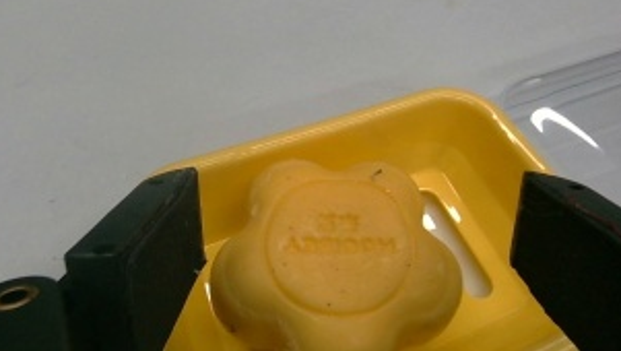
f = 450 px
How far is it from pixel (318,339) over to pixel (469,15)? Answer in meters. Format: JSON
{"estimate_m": 0.204}
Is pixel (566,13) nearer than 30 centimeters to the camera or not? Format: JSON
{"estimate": true}
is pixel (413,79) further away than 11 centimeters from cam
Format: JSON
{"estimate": true}
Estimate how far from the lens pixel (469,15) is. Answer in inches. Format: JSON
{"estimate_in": 9.4}
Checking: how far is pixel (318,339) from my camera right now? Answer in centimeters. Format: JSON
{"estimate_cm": 10.0}
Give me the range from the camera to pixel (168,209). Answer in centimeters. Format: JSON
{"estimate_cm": 7.9}
